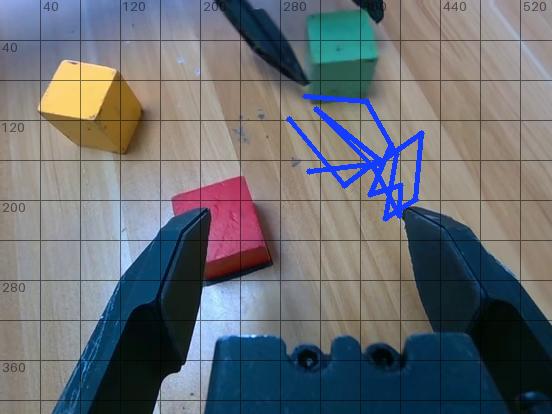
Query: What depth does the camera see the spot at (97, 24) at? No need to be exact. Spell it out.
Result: twenty-seven centimetres
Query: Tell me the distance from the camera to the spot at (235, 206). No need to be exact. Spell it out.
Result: seventeen centimetres
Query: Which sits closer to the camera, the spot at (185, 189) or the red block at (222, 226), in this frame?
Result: the red block at (222, 226)
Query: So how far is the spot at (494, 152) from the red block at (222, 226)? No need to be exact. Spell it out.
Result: eighteen centimetres
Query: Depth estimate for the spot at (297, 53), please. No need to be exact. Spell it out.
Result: twenty-five centimetres
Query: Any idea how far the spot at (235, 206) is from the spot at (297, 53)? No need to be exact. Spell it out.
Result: fifteen centimetres
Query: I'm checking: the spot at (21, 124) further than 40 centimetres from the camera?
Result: no
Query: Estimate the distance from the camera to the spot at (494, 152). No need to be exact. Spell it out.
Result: twenty-two centimetres
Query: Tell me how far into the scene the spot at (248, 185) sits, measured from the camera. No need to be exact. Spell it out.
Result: twenty-two centimetres
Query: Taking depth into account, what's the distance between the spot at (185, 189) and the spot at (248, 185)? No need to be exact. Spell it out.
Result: four centimetres
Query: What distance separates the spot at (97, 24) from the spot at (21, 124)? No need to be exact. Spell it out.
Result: ten centimetres
